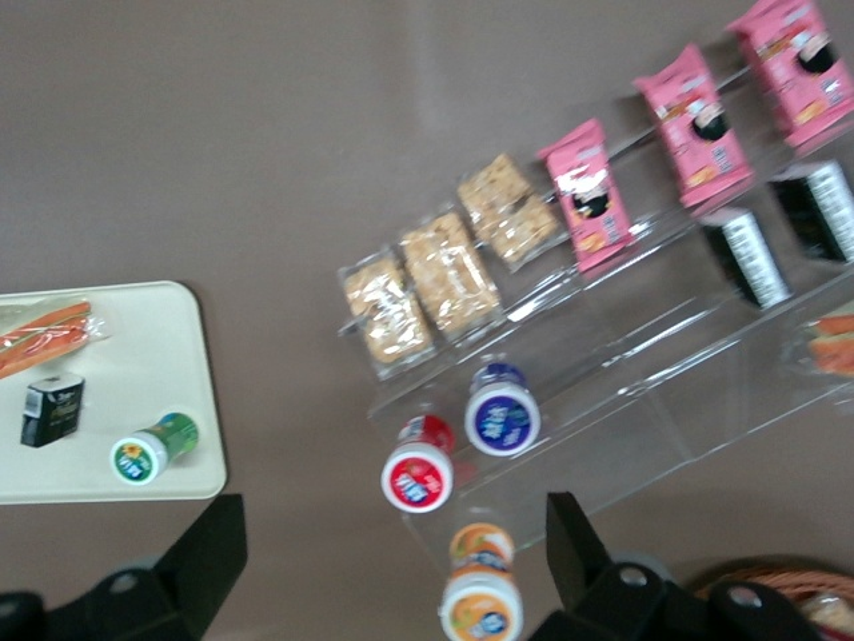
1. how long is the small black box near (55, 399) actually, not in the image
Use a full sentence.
Measured along its longest side, the small black box near (55, 399) is about 8 cm.
